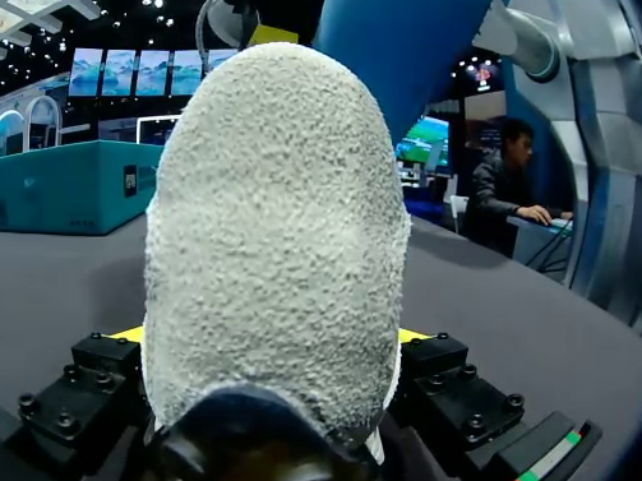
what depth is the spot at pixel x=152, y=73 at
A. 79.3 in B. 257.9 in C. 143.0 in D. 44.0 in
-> C
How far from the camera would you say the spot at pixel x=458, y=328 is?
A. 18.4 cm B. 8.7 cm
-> A
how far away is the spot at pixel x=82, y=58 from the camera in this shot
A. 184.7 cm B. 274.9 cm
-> B
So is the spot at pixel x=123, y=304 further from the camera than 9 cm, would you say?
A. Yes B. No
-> A
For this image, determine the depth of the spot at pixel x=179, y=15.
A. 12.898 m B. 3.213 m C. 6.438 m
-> B
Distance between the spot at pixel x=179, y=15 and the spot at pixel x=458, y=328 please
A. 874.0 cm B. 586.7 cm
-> B
